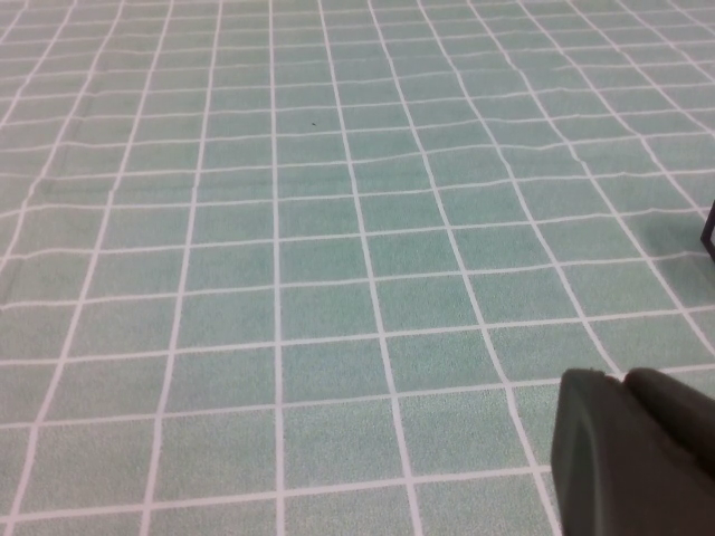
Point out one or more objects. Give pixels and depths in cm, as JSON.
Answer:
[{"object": "case", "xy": [709, 233], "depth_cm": 34.4}]

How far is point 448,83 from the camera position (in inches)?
19.92

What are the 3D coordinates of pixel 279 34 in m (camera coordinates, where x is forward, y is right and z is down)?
(0.595, -0.064, -0.215)

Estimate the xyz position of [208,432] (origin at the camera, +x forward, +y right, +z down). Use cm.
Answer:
(26.6, -5.7, 6.1)

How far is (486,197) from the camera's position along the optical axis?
1.268ft

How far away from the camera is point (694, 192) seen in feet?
1.255

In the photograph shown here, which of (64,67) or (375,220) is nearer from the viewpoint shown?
(375,220)

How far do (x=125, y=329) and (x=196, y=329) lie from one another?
0.032 meters

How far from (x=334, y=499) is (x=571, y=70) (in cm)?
39.9

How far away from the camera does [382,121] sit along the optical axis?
0.463 metres

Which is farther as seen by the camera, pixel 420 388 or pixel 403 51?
pixel 403 51

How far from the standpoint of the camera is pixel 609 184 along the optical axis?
39.3 centimetres

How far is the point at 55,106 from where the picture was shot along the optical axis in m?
0.494

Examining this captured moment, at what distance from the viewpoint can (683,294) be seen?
0.318 m

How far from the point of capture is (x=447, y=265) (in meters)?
0.341

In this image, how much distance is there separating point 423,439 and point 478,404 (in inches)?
1.12

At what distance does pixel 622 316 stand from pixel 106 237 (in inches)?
10.48

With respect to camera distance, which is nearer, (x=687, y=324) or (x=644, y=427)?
(x=644, y=427)
